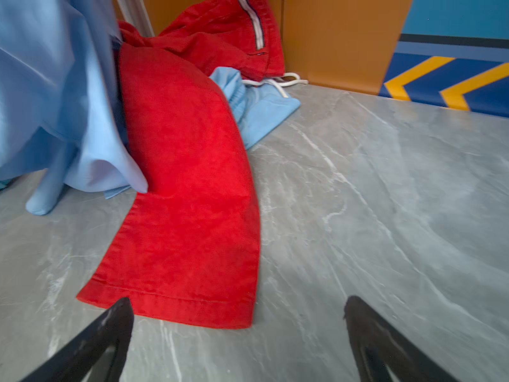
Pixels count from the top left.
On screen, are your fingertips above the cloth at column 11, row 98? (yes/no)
no

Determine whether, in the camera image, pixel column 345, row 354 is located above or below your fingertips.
below

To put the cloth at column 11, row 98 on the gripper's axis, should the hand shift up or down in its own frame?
up

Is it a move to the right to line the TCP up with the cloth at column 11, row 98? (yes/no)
no

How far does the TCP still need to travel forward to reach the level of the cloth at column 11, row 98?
12.0cm

